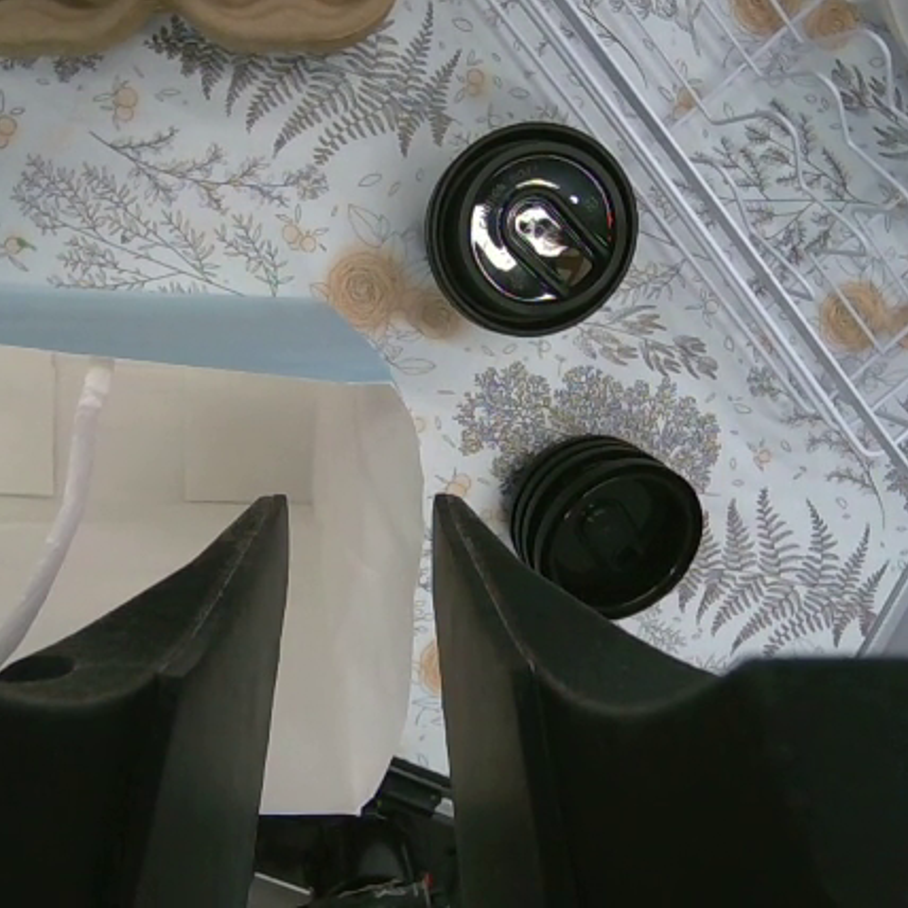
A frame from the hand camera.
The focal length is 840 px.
**Were the dish rack at (682, 145) exchanged with an item placed at the very middle of the picture, in which direction, right or left, would the item be carried?**
right

**With columns numbered from the right edge, is the column shift that would bring the dish rack at (682, 145) to the centre positive or negative?**
positive

